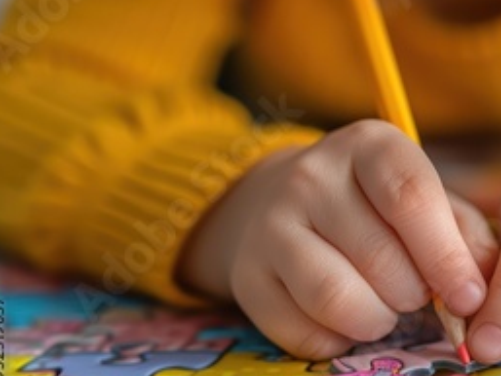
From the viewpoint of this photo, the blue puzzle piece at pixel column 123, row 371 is 466mm away.
